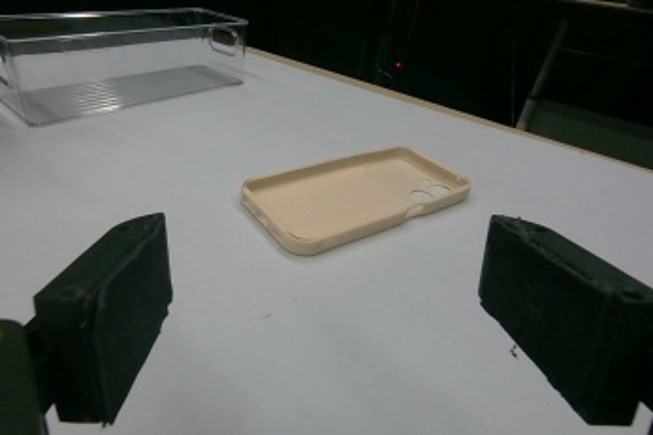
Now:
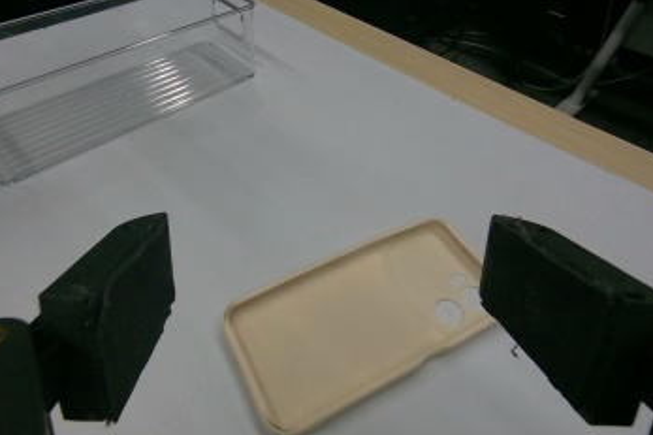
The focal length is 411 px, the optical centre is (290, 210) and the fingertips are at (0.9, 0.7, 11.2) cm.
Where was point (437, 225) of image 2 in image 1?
[404, 152]
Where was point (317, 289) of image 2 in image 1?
[315, 180]
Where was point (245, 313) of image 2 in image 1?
[260, 191]
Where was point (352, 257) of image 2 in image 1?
[341, 165]
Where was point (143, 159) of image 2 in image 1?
[152, 120]
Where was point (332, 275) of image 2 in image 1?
[326, 175]
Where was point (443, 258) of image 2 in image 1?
[412, 171]
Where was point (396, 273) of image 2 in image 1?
[376, 176]
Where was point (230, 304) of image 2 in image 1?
[246, 179]
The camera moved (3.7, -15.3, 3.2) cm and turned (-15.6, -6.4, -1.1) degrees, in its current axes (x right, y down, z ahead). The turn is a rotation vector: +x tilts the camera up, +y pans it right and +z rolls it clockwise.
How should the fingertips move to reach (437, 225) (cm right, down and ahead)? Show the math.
Same point in image 1: (404, 152)
Lens distortion: small
Corrected for the turn = (404, 152) rotated by (15.6, 6.4, 1.1) degrees = (470, 28)
Disparity in y = 28 - 225 = -197 px
Pixels from centre = 28 - 210 = -182 px
Depth = (focal length * move down - pixels from centre * move ahead) / disparity = (411 * (-15.3) - (-182) * 3.2) / (-197) = (-6288.3 - (-582.4)) / (-197) = -5705.9 / (-197) = 29.0 cm
Right of the camera = (x - centre x) * depth / focal length = (437 - 290) * 29.0 / 411 = 10.4 cm
Down from the camera = (y - centre y) * depth / focal length = (225 - 210) * 29.0 / 411 = 1.1 cm
Offset = (right, down, depth) - fingertips = (10.4, 1.1, 29.0) - (0.9, 0.7, 11.2) = (9.5, 0.4, 17.8) cm
Would the fingertips close on that exact spot? no
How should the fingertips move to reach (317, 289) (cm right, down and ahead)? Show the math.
Same point in image 1: (315, 180)
Lens distortion: small
Corrected for the turn = (315, 180) rotated by (15.6, 6.4, 1.1) degrees = (367, 62)
Disparity in y = 62 - 289 = -227 px
Pixels from centre = 62 - 210 = -148 px
Depth = (focal length * move down - pixels from centre * move ahead) / disparity = (411 * (-15.3) - (-148) * 3.2) / (-227) = (-6288.3 - (-473.6)) / (-227) = -5814.7 / (-227) = 25.6 cm
Right of the camera = (x - centre x) * depth / focal length = (317 - 290) * 25.6 / 411 = 1.7 cm
Down from the camera = (y - centre y) * depth / focal length = (289 - 210) * 25.6 / 411 = 4.9 cm
Offset = (right, down, depth) - fingertips = (1.7, 4.9, 25.6) - (0.9, 0.7, 11.2) = (0.8, 4.2, 14.4) cm
Would the fingertips close on that exact spot? no
